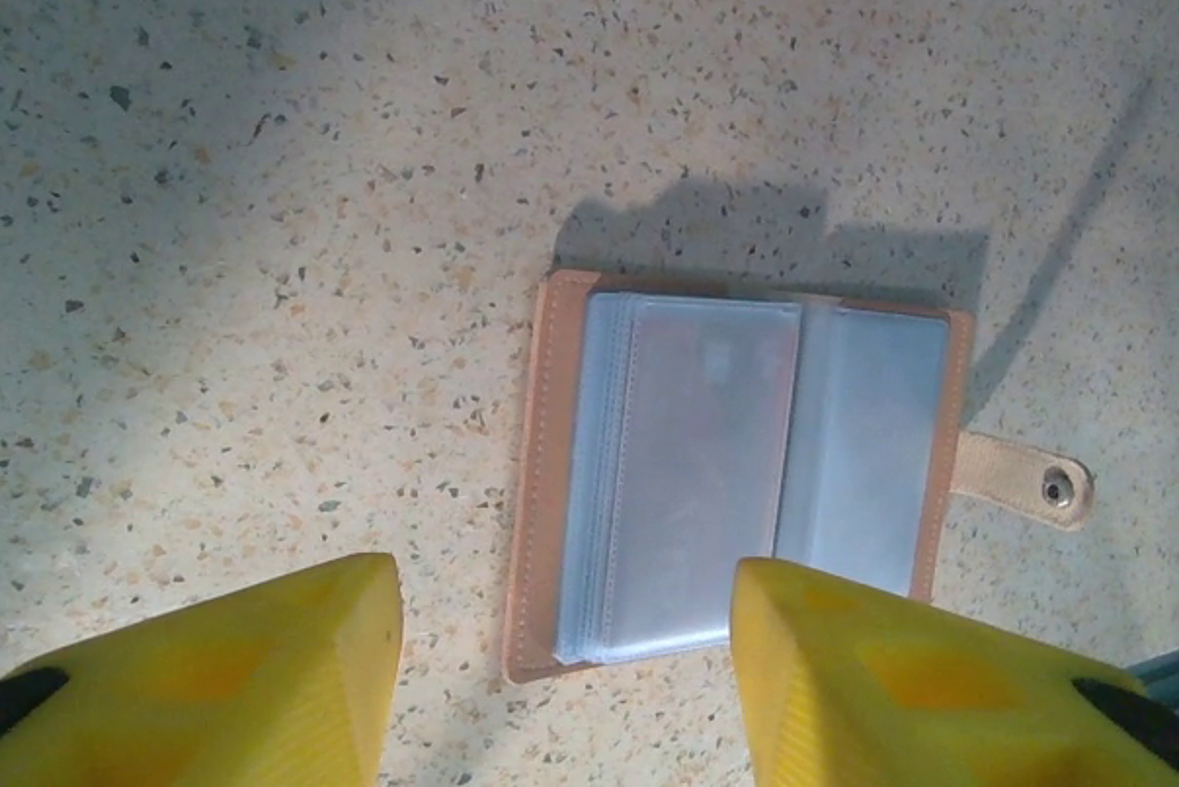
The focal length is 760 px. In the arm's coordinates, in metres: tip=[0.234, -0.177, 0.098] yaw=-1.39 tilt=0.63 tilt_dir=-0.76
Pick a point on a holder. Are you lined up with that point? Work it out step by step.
Holder: pixel (711, 477)
Spot straight below the gripper: (365, 430)
Gap right in the image ≈ 0.088 m
Gap up in the image ≈ -0.022 m
Image right, in the arm's axes = (cos(yaw), sin(yaw)) = (cos(-1.39), sin(-1.39)) = (0.180, -0.984)
Image up, in the arm's axes = (-sin(yaw), cos(yaw)) = (0.984, 0.180)
Move = gap right × image right + gap up × image up = 0.088 × (0.180, -0.984) + (-0.022) × (0.984, 0.180) = (-0.006, -0.091) m
Target = tip + move = (0.234, -0.177) + (-0.006, -0.091) = (0.228, -0.268) m
Length of the move = √((-0.006)² + (-0.091)²) = 0.091 m
Lined up (within 0.02 m)? 0.091 ≥ 0.02, so no
